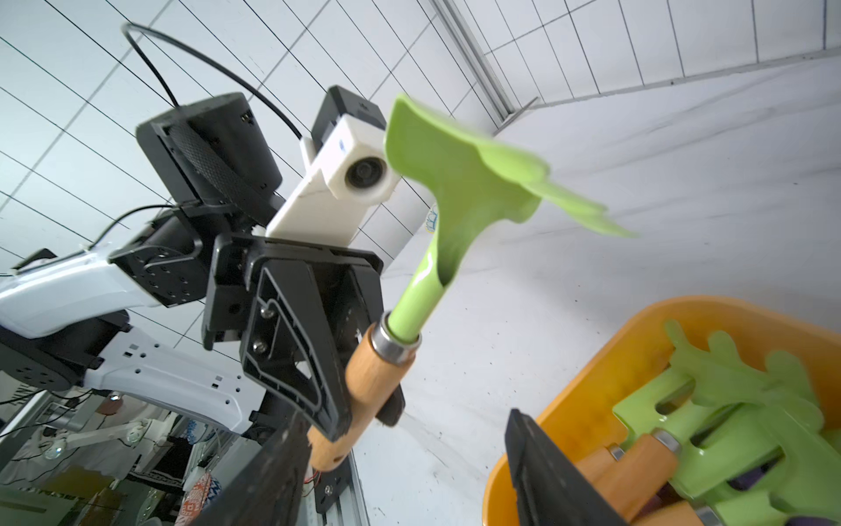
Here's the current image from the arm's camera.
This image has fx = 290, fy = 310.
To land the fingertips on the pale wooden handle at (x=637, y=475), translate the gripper 149 millimetres to the right, 116 millimetres down and 54 millimetres forward.
